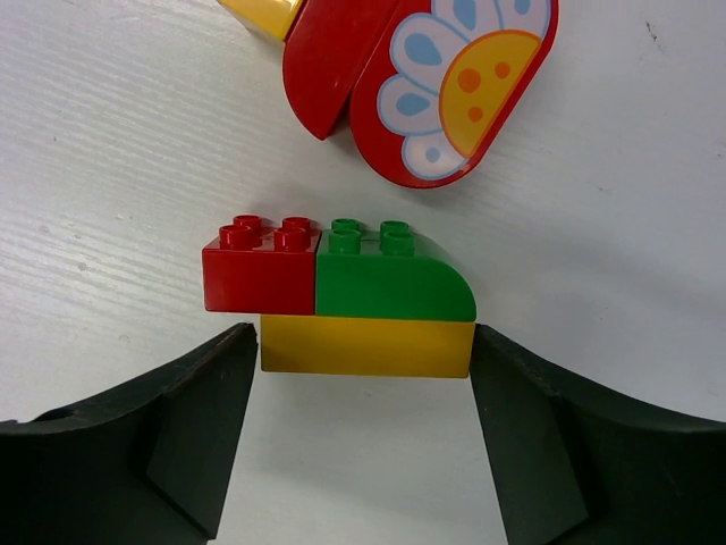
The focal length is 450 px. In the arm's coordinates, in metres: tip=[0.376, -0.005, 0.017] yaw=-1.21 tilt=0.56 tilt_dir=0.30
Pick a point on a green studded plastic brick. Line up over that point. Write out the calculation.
Green studded plastic brick: at (387, 273)
Going straight down, the gripper lands at: (359, 333)
Error right in the picture ≈ 0.008 m
Error up in the picture ≈ 0.026 m
Picture right, in the arm's axes = (cos(yaw), sin(yaw)) = (cos(-1.21), sin(-1.21)) = (0.353, -0.936)
Picture up, in the arm's axes = (-sin(yaw), cos(yaw)) = (0.936, 0.353)
Move = error right * picture right + error up * picture up = 0.008 * (0.353, -0.936) + 0.026 * (0.936, 0.353) = (0.027, 0.002) m
Goal = tip + move = (0.376, -0.005) + (0.027, 0.002) = (0.403, -0.003) m
Length of the move = sqrt(0.027^2 + 0.002^2) = 0.027 m
Lined up before moving (within 0.02 m)? 0.027 >= 0.02, so no
